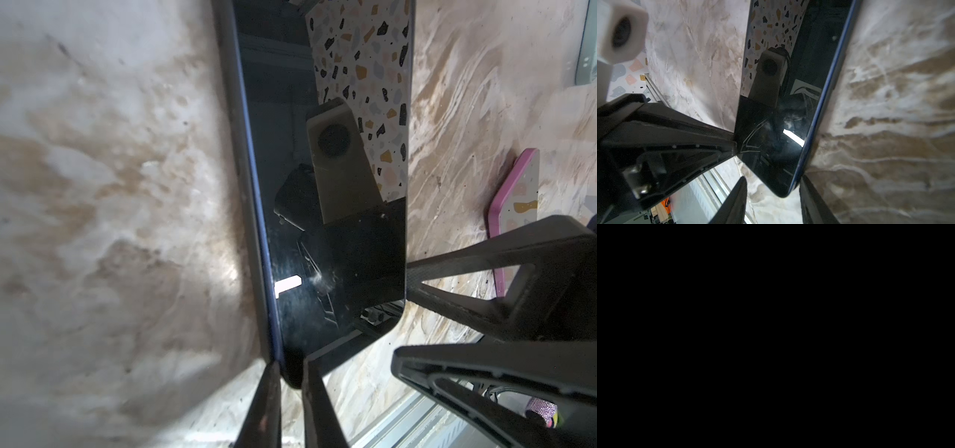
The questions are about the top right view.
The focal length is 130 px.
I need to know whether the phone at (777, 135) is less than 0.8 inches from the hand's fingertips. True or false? False
